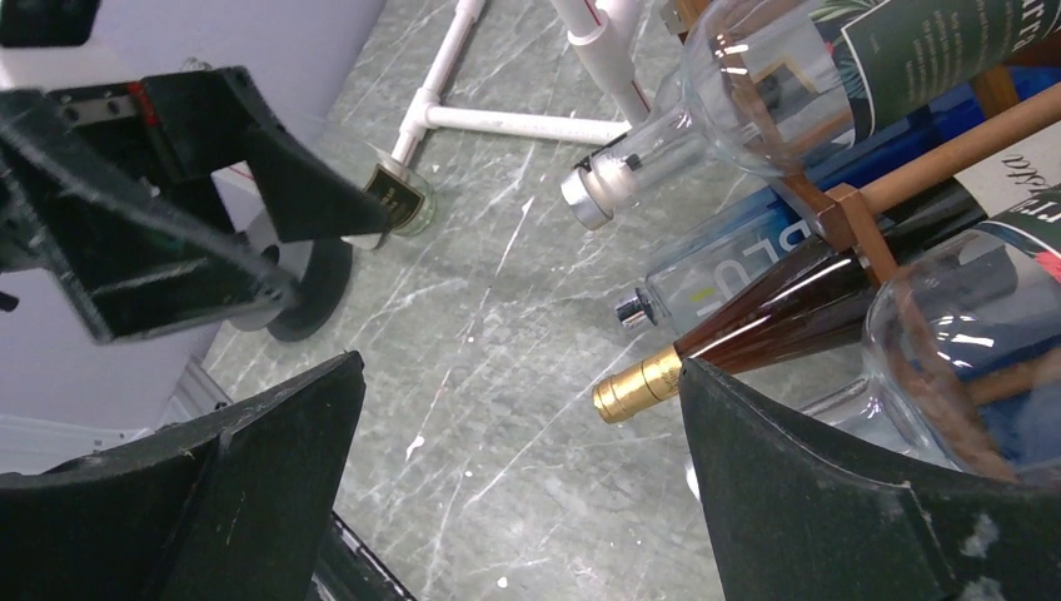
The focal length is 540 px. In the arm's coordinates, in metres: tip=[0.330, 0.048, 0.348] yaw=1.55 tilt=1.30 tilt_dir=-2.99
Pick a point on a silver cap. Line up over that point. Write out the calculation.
Silver cap: at (591, 215)
Going straight down, the gripper lands at: (762, 462)
Error right in the image ≈ -0.026 m
Error up in the image ≈ 0.105 m
Image right, in the arm's axes = (cos(yaw), sin(yaw)) = (cos(1.55), sin(1.55)) = (0.021, 1.000)
Image up, in the arm's axes = (-sin(yaw), cos(yaw)) = (-1.000, 0.021)
Move = error right × image right + error up × image up = -0.026 × (0.021, 1.000) + 0.105 × (-1.000, 0.021) = (-0.106, -0.024) m
Goal = tip + move = (0.330, 0.048) + (-0.106, -0.024) = (0.224, 0.024) m
Length of the move = √((-0.106)² + (-0.024)²) = 0.109 m
Lined up already (within 0.02 m)? 0.109 ≥ 0.02, so no
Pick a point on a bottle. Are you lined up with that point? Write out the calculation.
Bottle: at (801, 74)
Going straight down, the gripper lands at: (762, 462)
Error right in the image ≈ 0.082 m
Error up in the image ≈ 0.127 m
Image right, in the arm's axes = (cos(yaw), sin(yaw)) = (cos(1.55), sin(1.55)) = (0.021, 1.000)
Image up, in the arm's axes = (-sin(yaw), cos(yaw)) = (-1.000, 0.021)
Move = error right × image right + error up × image up = 0.082 × (0.021, 1.000) + 0.127 × (-1.000, 0.021) = (-0.125, 0.085) m
Goal = tip + move = (0.330, 0.048) + (-0.125, 0.085) = (0.205, 0.133) m
Length of the move = √((-0.125)² + 0.085²) = 0.151 m
Lined up (within 0.02 m)? 0.151 ≥ 0.02, so no
